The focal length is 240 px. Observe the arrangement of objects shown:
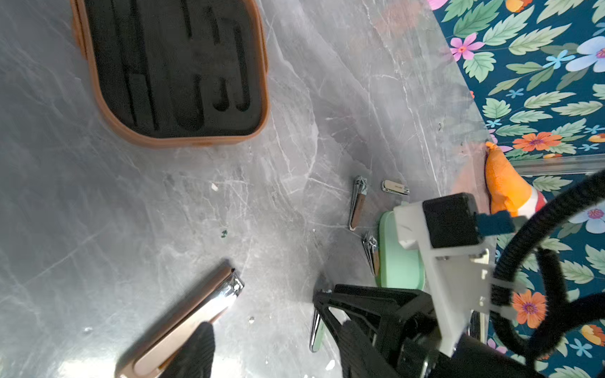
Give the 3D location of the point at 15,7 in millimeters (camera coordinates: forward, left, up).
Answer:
(104, 137, 81)

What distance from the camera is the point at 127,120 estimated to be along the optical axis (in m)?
0.12

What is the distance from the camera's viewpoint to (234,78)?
16.8cm

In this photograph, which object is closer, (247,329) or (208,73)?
(208,73)

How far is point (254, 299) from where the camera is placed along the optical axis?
0.19m

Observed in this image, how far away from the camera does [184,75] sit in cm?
14.4

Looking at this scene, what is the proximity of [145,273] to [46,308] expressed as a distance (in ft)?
0.15

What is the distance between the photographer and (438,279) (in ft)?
0.51

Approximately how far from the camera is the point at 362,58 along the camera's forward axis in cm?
29.4

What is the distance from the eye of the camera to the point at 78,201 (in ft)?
0.38

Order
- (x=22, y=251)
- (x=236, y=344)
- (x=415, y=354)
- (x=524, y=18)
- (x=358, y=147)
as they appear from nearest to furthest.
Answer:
(x=22, y=251), (x=415, y=354), (x=236, y=344), (x=358, y=147), (x=524, y=18)

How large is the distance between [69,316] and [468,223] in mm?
226

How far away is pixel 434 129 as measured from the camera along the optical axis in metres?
0.43

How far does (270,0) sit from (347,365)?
245mm

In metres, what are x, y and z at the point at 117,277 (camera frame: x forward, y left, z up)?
(0.126, 0.107, -0.047)

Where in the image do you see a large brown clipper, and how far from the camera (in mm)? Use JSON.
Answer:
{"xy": [180, 326], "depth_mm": 139}

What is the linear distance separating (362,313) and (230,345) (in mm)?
100

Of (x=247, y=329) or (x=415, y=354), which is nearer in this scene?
(x=415, y=354)
